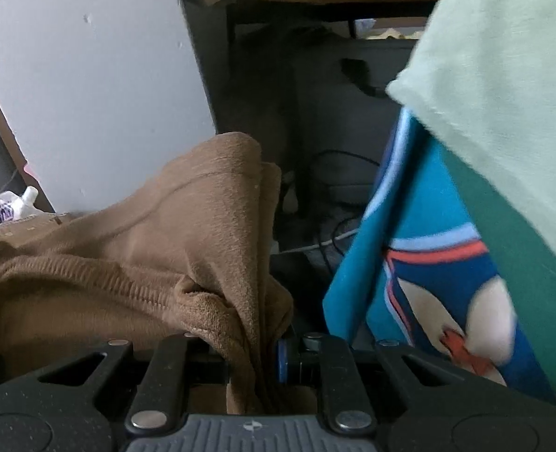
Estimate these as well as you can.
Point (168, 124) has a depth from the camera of 14.6 inches.
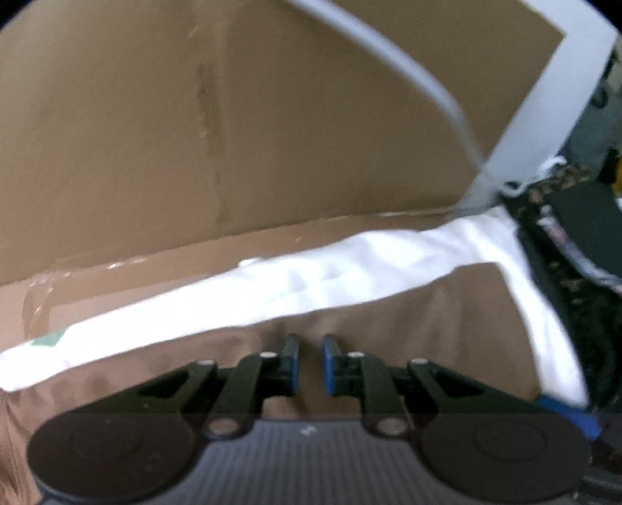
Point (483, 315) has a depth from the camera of 7.4 inches.
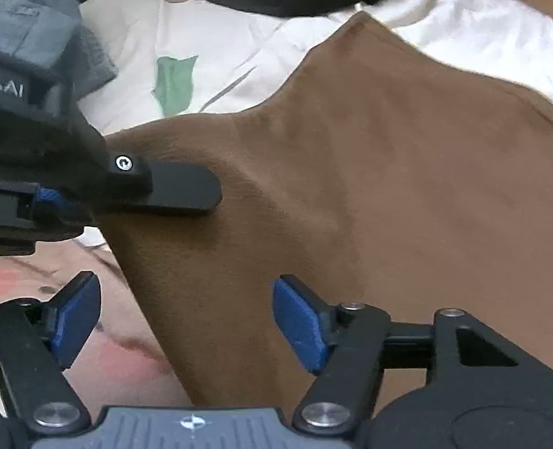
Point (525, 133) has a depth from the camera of 12.7 inches.
